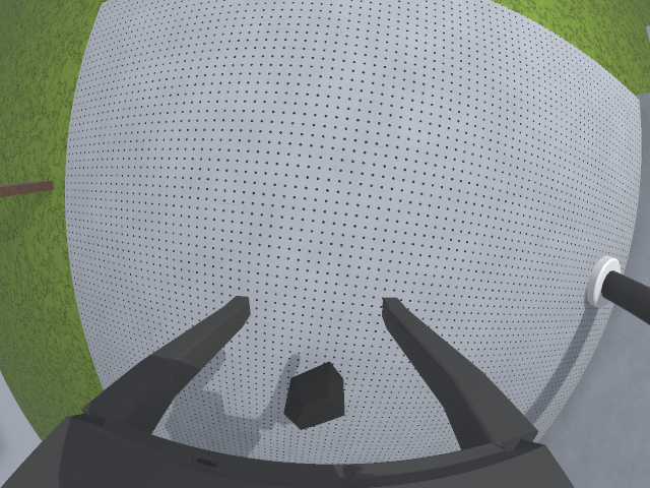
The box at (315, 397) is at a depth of 27.9 centimetres.
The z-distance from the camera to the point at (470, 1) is 22.1 centimetres.
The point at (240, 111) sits 26.9 centimetres from the camera.
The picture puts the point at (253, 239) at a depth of 30.1 centimetres.
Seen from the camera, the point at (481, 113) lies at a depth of 25.9 centimetres.
